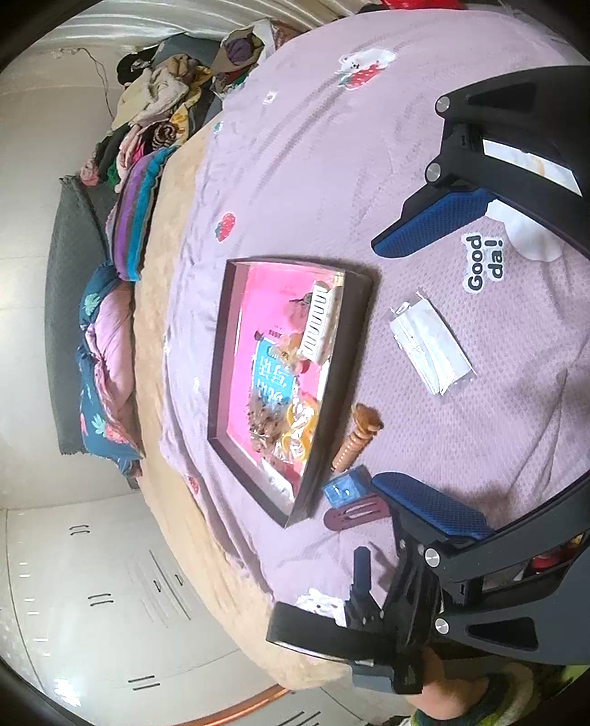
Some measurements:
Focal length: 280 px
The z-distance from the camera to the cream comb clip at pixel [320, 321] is 248 millimetres.
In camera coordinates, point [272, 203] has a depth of 343 millimetres.
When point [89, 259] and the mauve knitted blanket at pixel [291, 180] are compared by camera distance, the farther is point [89, 259].
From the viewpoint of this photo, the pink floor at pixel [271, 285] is 360 millimetres away.
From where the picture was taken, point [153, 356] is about 880 millimetres away.
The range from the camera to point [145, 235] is 957 millimetres.
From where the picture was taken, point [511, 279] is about 154 millimetres away.
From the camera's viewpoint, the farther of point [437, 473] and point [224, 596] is point [224, 596].
